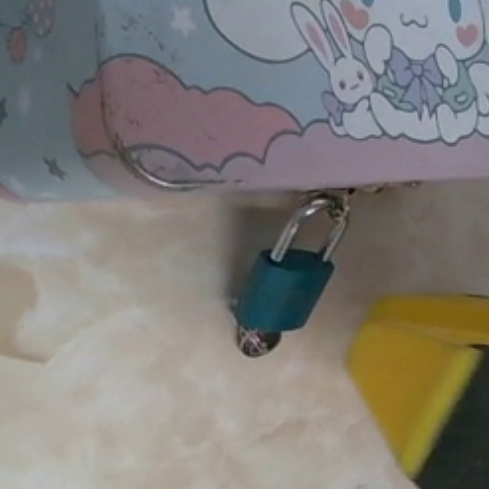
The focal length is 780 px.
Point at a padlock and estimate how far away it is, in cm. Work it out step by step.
Pixel: (288, 278)
Endpoints: (257, 255), (323, 288)
Apparent size = √((323 − 257)² + (288 − 255)²) = 74 px
True size ≈ 2.4 cm
Distance from the camera = focal length × true size ÷ apparent size = 780 × 2.4 ÷ 74 = 25.3 cm
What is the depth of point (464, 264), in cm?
33.1
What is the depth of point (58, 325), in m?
0.21
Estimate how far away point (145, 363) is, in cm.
22.7
